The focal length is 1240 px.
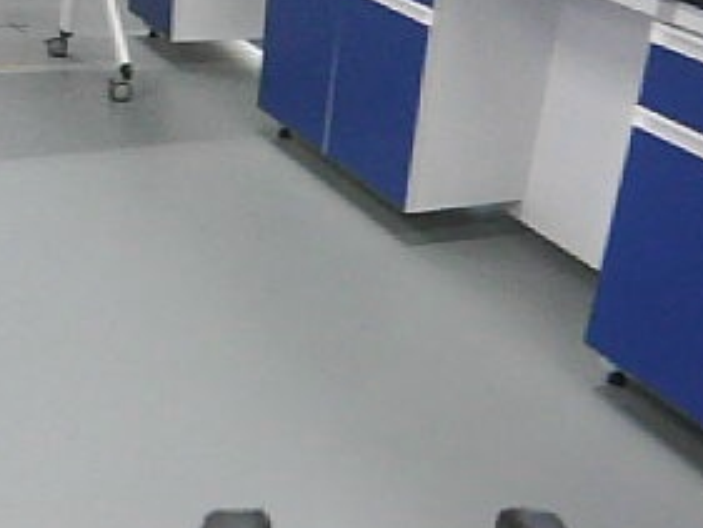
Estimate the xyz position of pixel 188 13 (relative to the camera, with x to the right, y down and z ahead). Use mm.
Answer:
(-507, -781, 3905)

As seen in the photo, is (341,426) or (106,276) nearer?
(341,426)

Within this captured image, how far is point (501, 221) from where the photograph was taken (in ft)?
10.058

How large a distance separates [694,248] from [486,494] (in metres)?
0.530

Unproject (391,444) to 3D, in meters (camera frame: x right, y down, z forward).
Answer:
(0.067, 0.304, 2.071)

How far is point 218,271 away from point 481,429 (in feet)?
2.458

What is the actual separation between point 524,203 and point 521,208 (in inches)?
0.79

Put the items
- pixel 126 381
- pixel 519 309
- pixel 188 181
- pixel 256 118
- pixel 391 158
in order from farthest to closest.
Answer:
pixel 256 118, pixel 188 181, pixel 391 158, pixel 519 309, pixel 126 381

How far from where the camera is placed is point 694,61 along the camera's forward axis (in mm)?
1983

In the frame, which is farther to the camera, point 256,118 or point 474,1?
point 256,118

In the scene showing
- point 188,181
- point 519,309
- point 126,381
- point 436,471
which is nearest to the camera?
point 436,471

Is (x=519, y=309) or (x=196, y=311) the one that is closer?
(x=196, y=311)

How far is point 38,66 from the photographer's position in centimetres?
385.0

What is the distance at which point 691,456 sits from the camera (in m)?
2.135

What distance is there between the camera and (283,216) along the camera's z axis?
9.620ft

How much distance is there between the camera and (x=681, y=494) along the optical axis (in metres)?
2.017

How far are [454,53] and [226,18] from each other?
1458mm

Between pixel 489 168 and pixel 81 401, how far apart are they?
1195mm

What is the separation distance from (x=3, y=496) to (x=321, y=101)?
1537 millimetres

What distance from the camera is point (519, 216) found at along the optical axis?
3019 mm

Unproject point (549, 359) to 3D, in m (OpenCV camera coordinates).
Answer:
(0.388, 0.188, 2.415)

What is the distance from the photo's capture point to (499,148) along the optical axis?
2.865 metres

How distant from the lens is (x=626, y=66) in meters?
2.600
